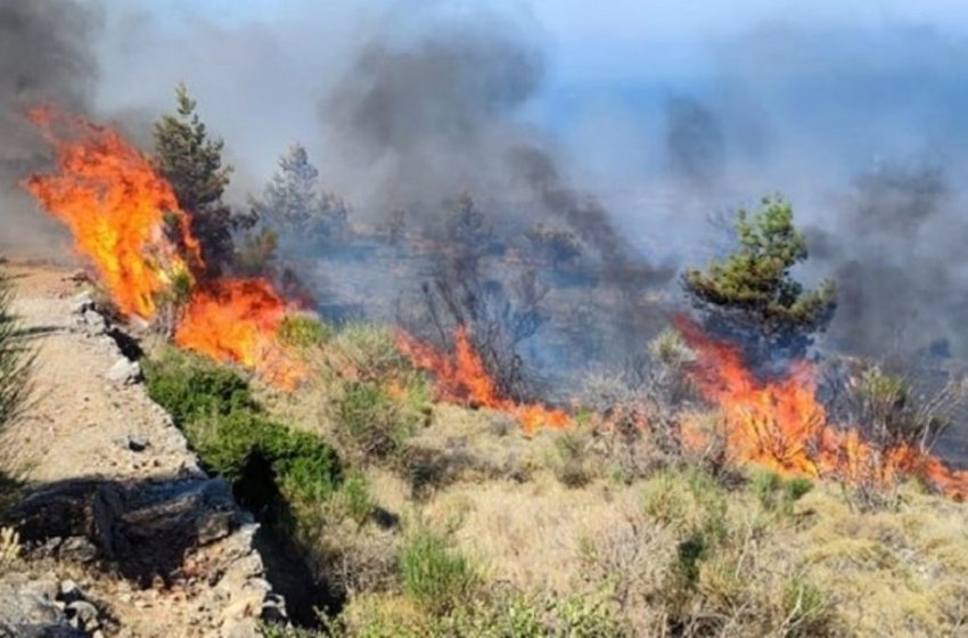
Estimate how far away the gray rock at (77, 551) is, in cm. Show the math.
Endpoints: (60, 545), (98, 554)
Real size ≈ 30.5 cm
Size in the image = √((98 − 60)² + (554 − 545)²) = 39 px
Focal length ≈ 910 px
Distance from the camera = focal length × real size ÷ size in the image = 910 × 30.5 ÷ 39 = 711.7 cm
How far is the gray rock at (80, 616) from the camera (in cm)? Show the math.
Endpoints: (64, 611), (99, 611)
Real size ≈ 23.6 cm
Size in the image = 99 − 64 = 35 px
Distance from the camera = focal length × real size ÷ size in the image = 910 × 23.6 ÷ 35 = 613.6 cm
